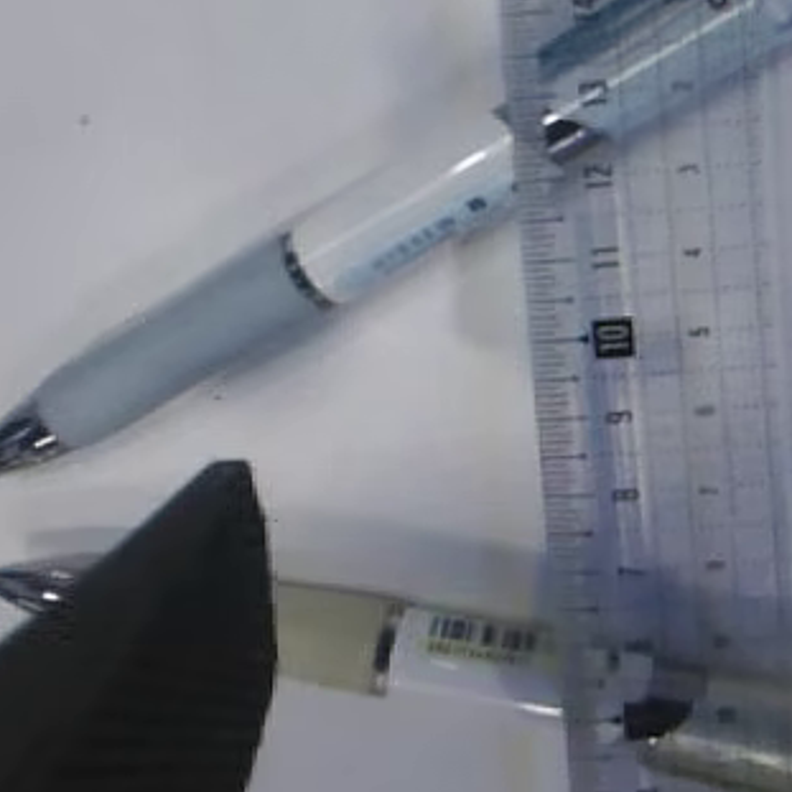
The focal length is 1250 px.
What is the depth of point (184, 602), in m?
0.094
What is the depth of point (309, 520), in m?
0.172
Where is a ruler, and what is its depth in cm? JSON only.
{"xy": [650, 258], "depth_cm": 16.1}
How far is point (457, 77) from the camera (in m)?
0.160
